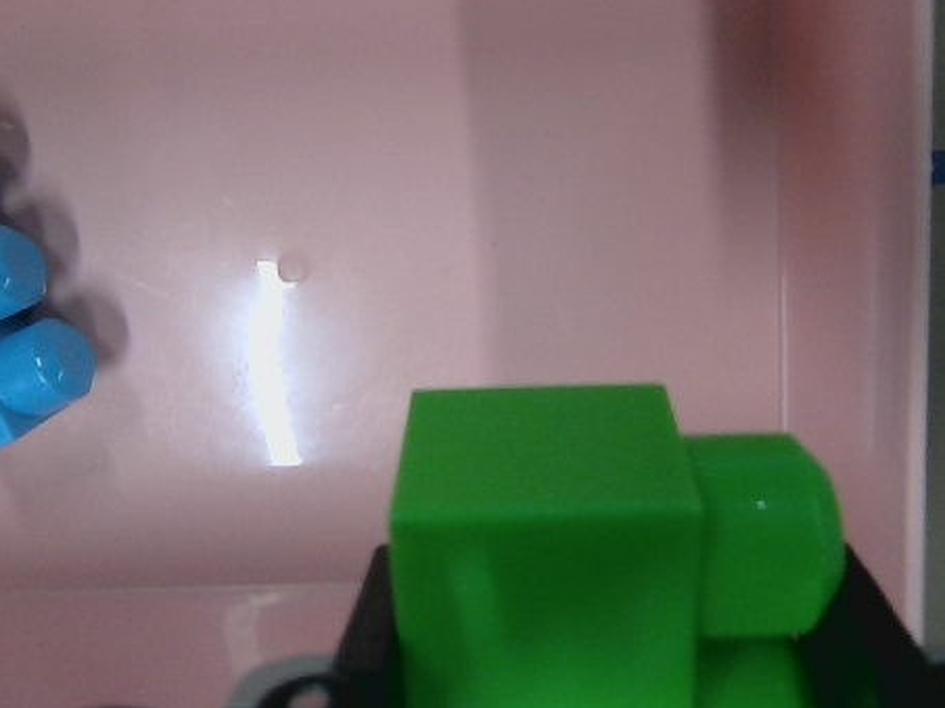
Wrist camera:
### In its own camera frame, must the tool tip rise or drop to point straight at the green brick seen at x=557, y=544?
1: down
2: up
2

### The green brick seen at x=557, y=544, left or right of the fingertips, and how much?
Left by 9 mm.

